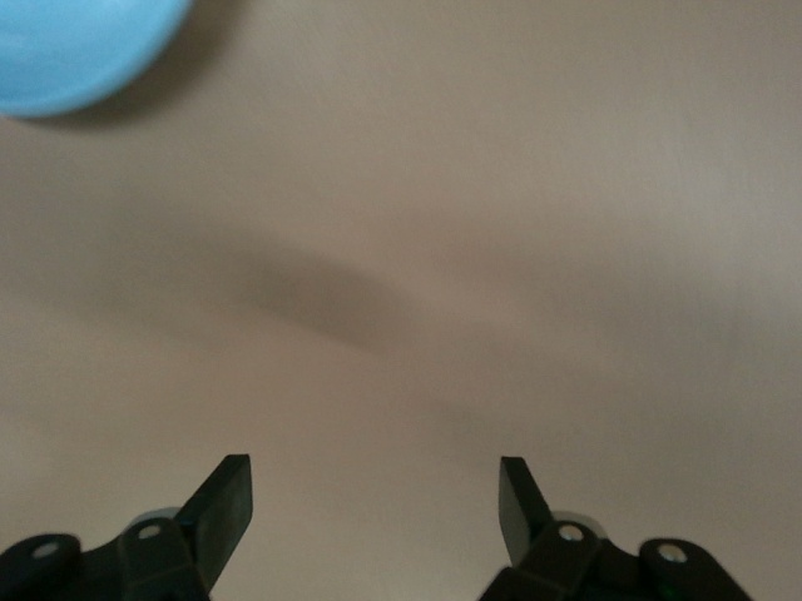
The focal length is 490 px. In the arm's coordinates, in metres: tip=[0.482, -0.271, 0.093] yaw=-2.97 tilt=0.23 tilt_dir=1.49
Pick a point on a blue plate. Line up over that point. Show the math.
Blue plate: at (70, 53)
Going straight down, the gripper lands at: (395, 371)
Error right in the picture: about -0.130 m
Error up in the picture: about 0.151 m
Picture right, in the arm's axes = (cos(yaw), sin(yaw)) = (cos(-2.97), sin(-2.97)) = (-0.985, -0.171)
Picture up, in the arm's axes = (-sin(yaw), cos(yaw)) = (0.171, -0.985)
Move = error right * picture right + error up * picture up = -0.130 * (-0.985, -0.171) + 0.151 * (0.171, -0.985) = (0.154, -0.127) m
Target = tip + move = (0.482, -0.271) + (0.154, -0.127) = (0.636, -0.398) m
Distance to move = sqrt(0.154^2 + (-0.127)^2) = 0.200 m
Lined up already (within 0.02 m)? 0.200 >= 0.02, so no
